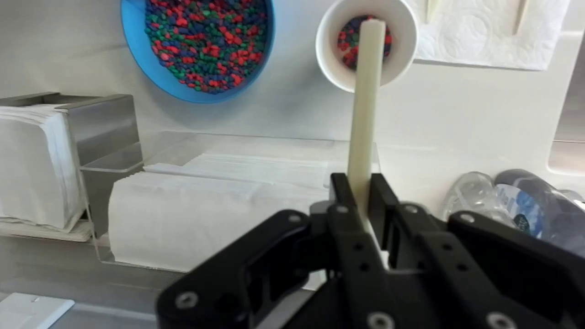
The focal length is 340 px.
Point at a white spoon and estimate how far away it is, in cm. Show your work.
Position in the image: (364, 105)
Edges: (351, 124), (374, 125)
Size in the image = √((374 − 351)² + (125 − 124)²) = 23 px
True size ≈ 1.0 cm
Distance = focal length × true size / size in the image = 340 × 1.0 / 23 = 14.8 cm
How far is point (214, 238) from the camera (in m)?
0.297
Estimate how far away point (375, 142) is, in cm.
44.1
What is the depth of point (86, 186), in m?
0.398
